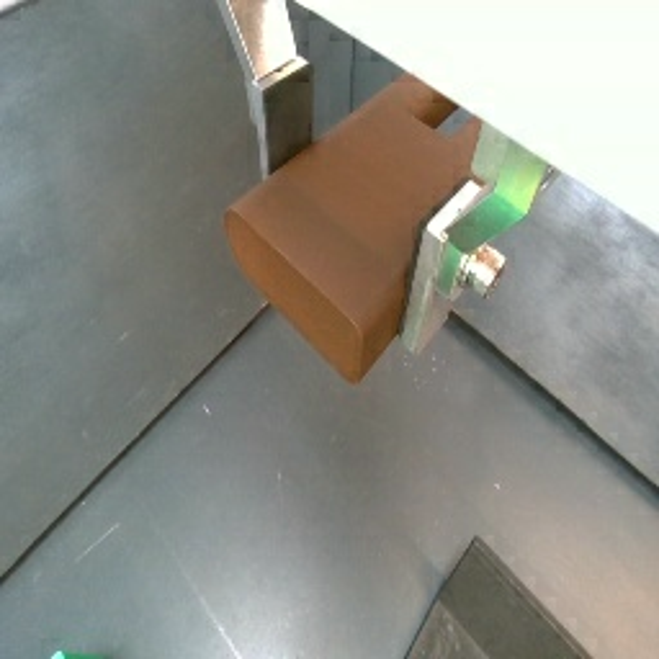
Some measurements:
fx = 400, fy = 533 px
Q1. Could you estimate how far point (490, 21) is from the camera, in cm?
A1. 6.6 cm

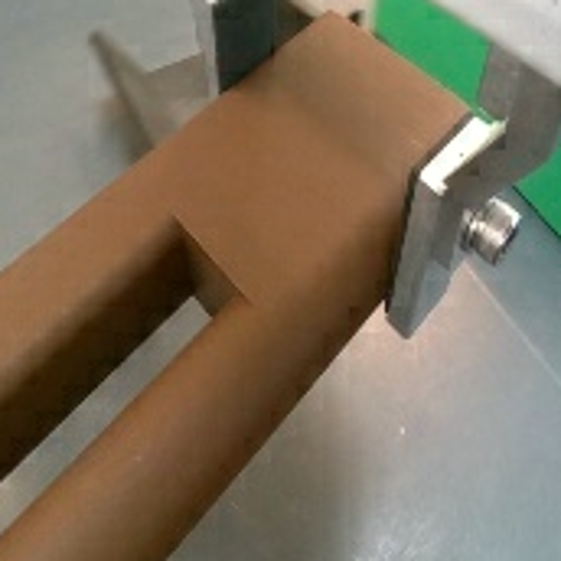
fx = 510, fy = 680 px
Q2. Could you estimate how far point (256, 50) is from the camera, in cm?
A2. 15.6 cm

